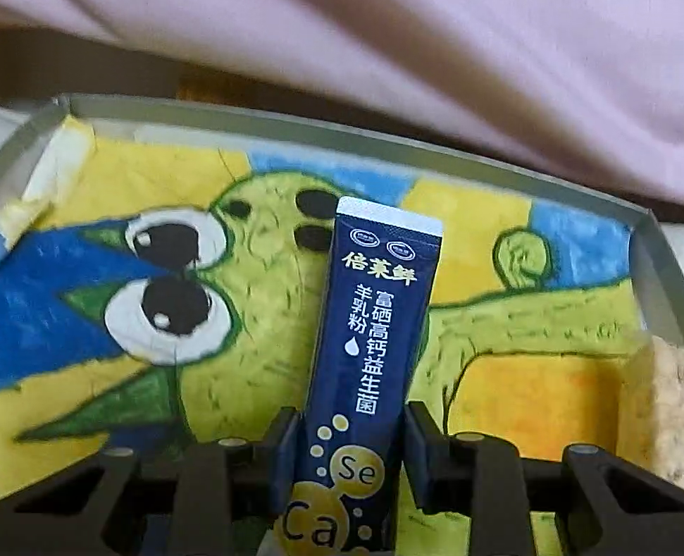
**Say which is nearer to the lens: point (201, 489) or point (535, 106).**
point (201, 489)

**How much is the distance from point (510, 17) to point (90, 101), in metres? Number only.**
0.228

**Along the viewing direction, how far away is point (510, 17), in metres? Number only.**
0.252

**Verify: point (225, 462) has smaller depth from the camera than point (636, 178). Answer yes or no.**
yes

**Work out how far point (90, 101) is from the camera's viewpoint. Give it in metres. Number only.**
0.237

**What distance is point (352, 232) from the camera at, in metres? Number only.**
0.145

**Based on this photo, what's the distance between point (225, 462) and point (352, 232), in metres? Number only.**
0.076

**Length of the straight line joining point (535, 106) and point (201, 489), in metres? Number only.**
0.255

